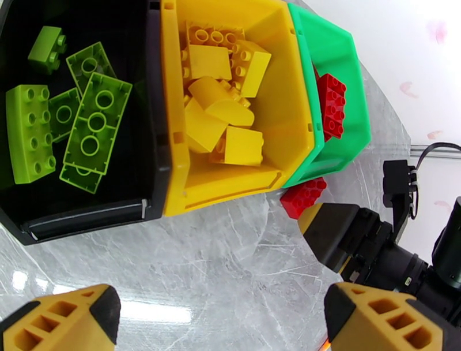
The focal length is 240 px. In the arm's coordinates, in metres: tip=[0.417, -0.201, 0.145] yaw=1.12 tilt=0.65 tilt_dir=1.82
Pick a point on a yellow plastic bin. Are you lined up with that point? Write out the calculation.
Yellow plastic bin: at (200, 183)
Going straight down, the gripper lands at: (148, 224)
Offset right in the picture ≈ 0.031 m
Offset up in the picture ≈ 0.039 m
Picture right, in the arm's axes = (cos(yaw), sin(yaw)) = (cos(1.12), sin(1.12)) = (0.436, 0.900)
Picture up, in the arm's axes = (-sin(yaw), cos(yaw)) = (-0.900, 0.436)
Move = offset right × picture right + offset up × picture up = 0.031 × (0.436, 0.900) + 0.039 × (-0.900, 0.436) = (-0.022, 0.045) m
Target = tip + move = (0.417, -0.201) + (-0.022, 0.045) = (0.395, -0.156) m
Length of the move = √((-0.022)² + 0.045²) = 0.050 m
Lined up (within 0.02 m)? 0.050 ≥ 0.02, so no
